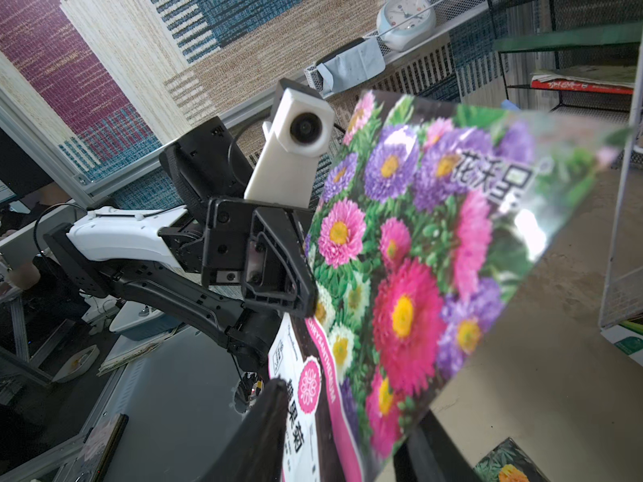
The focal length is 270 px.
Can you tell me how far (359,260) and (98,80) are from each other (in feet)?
2.280

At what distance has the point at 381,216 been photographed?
0.100 metres

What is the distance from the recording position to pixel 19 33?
505 mm

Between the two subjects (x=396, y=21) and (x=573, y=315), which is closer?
(x=573, y=315)

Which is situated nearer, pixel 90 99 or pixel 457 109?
pixel 457 109

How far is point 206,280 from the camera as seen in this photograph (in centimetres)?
19.4

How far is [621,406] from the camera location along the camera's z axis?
0.275 m

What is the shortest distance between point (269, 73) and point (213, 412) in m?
0.650

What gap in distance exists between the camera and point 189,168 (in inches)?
9.07

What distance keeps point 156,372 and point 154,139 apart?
0.529 metres

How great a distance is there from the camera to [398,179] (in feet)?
0.310

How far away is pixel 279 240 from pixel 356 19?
0.598m

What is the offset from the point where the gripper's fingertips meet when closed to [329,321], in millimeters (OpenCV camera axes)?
(-2, -17, 26)

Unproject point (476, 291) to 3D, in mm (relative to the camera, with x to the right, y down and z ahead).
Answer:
(33, 10, 56)

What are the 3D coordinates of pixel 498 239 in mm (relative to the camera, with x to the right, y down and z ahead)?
(37, 0, 55)

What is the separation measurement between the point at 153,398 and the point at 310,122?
28.57 inches

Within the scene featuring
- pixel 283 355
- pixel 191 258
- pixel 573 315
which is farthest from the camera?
pixel 573 315

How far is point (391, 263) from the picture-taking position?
0.088m

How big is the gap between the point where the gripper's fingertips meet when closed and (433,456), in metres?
0.040

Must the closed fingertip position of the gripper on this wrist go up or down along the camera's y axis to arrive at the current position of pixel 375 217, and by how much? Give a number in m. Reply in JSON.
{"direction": "up", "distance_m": 0.058}

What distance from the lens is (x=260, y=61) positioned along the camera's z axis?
0.573 m

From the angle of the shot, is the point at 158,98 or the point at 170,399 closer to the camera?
the point at 158,98

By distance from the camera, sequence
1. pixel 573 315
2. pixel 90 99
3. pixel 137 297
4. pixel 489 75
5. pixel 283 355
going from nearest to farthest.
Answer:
1. pixel 283 355
2. pixel 573 315
3. pixel 137 297
4. pixel 90 99
5. pixel 489 75

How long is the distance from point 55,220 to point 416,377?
0.502m

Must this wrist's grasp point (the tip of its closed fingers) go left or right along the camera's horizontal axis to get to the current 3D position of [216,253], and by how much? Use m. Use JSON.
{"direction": "left", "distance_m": 0.076}

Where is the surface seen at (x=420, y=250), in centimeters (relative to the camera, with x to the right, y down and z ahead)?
(2.9, 0.2, 7.6)

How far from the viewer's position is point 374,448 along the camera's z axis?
75mm
